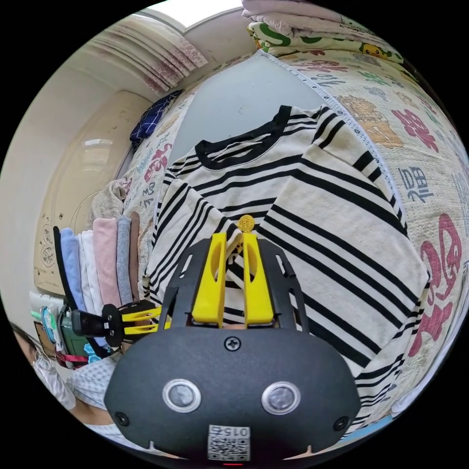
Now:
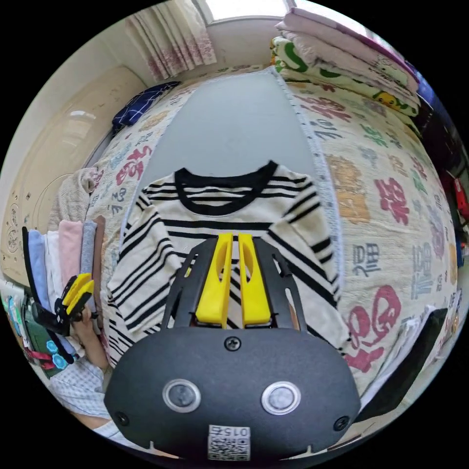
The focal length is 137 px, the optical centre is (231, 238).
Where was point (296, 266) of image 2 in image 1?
[345, 189]
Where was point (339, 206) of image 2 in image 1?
[367, 133]
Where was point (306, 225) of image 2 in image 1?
[339, 145]
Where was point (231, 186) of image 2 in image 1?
[251, 137]
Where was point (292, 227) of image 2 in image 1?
[325, 151]
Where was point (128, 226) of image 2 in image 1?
[160, 205]
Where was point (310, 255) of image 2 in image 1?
[356, 174]
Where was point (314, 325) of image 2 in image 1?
[388, 264]
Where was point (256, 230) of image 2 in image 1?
[287, 165]
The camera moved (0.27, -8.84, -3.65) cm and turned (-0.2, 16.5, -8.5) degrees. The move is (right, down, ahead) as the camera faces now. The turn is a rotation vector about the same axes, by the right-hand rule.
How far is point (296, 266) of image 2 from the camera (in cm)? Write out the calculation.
Match in image 1: (345, 189)
Lens distortion: too large to triangulate
Estimated depth ≈ 20.3 cm
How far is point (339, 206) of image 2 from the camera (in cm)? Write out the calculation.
Match in image 1: (367, 133)
Lens distortion: too large to triangulate
Estimated depth ≈ 22.7 cm
